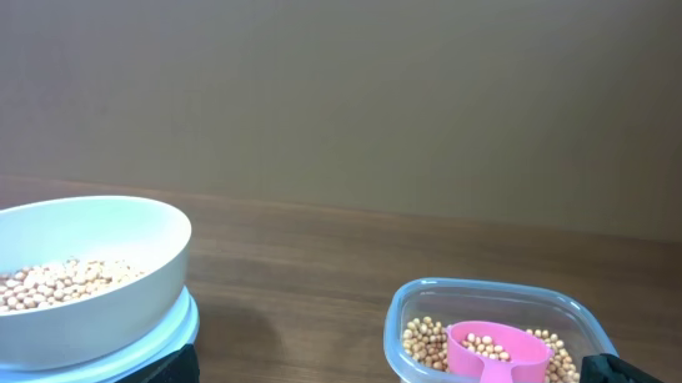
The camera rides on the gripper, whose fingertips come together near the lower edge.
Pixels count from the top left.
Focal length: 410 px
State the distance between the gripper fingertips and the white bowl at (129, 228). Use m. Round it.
About 0.36m.

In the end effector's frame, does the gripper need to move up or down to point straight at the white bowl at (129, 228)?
Move the gripper down.

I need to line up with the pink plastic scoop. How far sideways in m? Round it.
Probably 0.06m right.

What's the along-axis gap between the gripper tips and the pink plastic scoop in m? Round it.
Approx. 0.12m.

